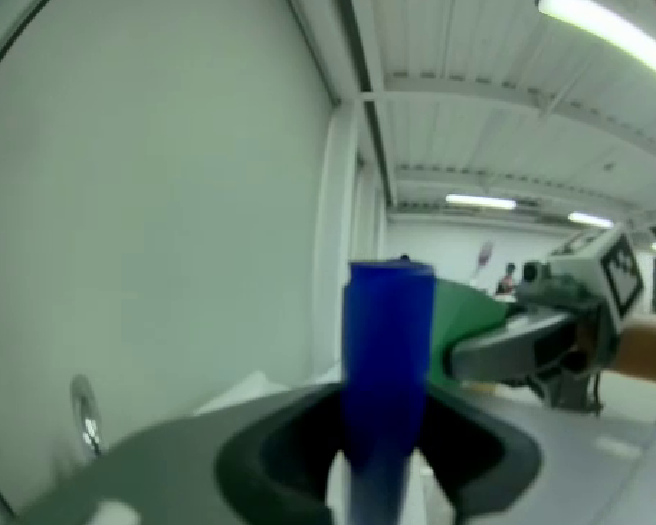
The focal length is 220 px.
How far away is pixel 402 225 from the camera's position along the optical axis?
4.436 metres

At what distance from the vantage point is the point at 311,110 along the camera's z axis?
1.242m

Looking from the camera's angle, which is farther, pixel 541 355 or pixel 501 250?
pixel 501 250

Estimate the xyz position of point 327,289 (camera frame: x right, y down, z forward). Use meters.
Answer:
(-0.008, 0.187, 1.491)

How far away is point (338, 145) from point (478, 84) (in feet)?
4.371

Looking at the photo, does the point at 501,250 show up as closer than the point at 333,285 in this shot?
No

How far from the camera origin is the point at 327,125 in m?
1.506

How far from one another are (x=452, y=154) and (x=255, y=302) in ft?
9.746

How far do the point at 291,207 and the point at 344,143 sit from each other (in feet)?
2.478

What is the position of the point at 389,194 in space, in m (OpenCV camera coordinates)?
(1.093, -1.270, 3.816)

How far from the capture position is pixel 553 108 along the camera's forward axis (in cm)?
101.4

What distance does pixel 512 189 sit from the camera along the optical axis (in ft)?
8.240

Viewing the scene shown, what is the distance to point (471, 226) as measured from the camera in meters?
3.955

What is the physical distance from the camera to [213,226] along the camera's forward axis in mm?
690

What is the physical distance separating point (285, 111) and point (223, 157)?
0.511 metres

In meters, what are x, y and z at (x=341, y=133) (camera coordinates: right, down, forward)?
(0.070, -0.983, 1.532)

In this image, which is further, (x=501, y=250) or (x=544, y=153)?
(x=501, y=250)

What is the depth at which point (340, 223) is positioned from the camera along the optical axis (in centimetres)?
149.6

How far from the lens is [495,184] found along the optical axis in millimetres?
2614

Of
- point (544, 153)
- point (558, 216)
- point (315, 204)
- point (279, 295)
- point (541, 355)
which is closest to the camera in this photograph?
point (541, 355)

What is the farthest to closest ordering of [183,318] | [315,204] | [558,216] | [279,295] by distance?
[558,216] → [315,204] → [279,295] → [183,318]

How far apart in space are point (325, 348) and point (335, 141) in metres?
1.515

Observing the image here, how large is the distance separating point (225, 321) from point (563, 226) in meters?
5.410
